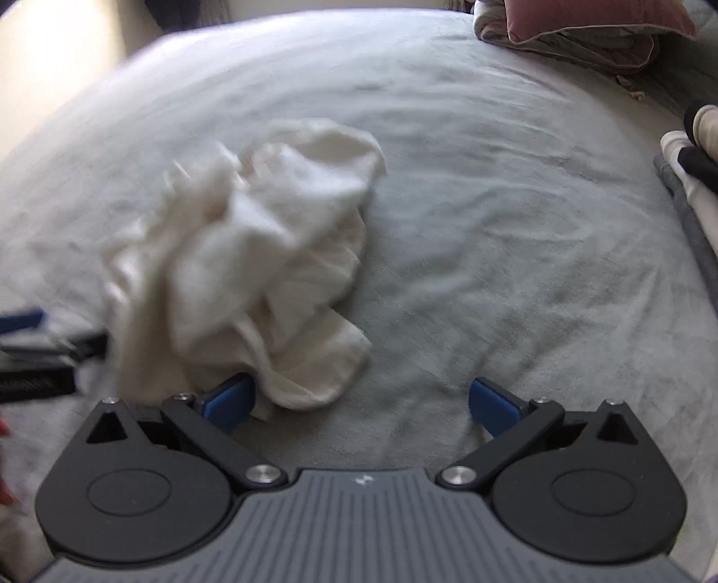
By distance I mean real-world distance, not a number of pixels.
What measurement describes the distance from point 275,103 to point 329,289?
0.316m

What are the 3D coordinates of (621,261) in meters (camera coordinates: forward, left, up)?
(0.189, -0.189, 0.027)

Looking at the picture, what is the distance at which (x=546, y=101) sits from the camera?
340 mm

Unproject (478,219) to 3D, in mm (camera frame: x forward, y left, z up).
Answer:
(215, -79, 54)

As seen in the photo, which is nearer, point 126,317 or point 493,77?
point 126,317

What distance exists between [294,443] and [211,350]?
0.055 meters

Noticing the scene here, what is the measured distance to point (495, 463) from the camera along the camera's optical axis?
60mm

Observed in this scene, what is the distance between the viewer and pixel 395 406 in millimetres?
145

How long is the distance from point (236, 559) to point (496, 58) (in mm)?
705

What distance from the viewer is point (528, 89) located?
0.362 m

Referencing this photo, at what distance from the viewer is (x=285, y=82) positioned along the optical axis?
40.1 cm

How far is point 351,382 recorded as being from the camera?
0.500ft

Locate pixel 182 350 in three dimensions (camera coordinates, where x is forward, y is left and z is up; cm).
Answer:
(12.1, 7.3, -2.1)

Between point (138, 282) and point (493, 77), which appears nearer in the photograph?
point (138, 282)

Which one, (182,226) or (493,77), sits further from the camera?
(493,77)

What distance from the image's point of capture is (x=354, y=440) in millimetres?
137

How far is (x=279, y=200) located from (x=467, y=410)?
0.133m

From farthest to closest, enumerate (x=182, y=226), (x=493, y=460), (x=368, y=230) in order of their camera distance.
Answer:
(x=368, y=230), (x=182, y=226), (x=493, y=460)

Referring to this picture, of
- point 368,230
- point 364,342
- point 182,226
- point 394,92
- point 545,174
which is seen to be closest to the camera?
point 182,226

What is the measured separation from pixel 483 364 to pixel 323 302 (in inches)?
3.36

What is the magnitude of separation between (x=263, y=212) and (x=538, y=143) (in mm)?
281

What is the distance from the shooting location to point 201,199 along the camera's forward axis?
14.0 cm

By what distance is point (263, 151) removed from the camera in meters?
0.186
